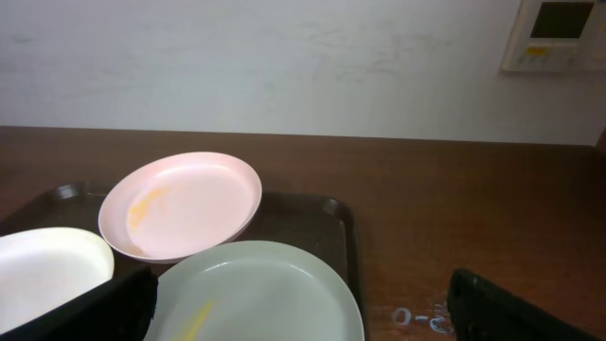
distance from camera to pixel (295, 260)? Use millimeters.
308 millimeters

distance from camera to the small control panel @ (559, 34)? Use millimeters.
508 millimeters

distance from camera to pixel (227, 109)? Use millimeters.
612 millimeters

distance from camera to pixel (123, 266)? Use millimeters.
317 millimeters

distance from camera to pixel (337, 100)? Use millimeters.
594 millimeters

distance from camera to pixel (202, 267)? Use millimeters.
302 millimeters

